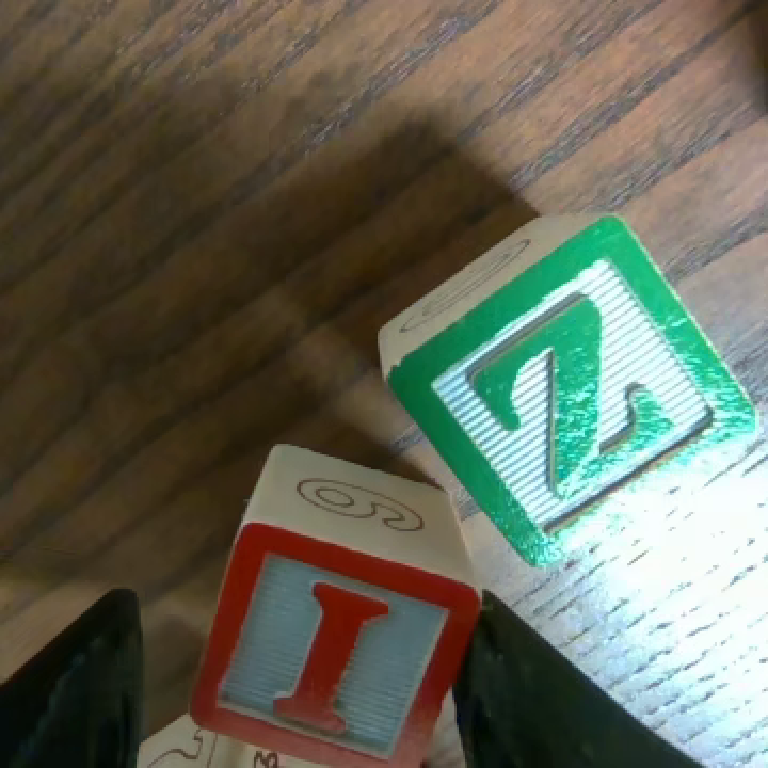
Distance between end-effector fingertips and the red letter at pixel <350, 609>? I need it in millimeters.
17

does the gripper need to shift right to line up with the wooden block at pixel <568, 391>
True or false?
True.

